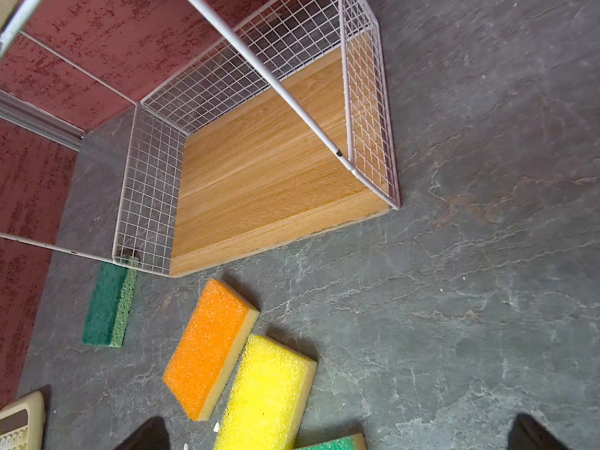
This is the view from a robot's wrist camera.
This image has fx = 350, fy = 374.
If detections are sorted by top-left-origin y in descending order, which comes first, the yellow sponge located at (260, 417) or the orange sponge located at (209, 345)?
the yellow sponge
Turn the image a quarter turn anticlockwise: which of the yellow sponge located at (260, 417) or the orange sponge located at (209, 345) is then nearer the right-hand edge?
the yellow sponge
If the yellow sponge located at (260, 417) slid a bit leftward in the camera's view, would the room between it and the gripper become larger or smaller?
larger
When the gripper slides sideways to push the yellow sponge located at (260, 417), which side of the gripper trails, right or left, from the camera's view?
right
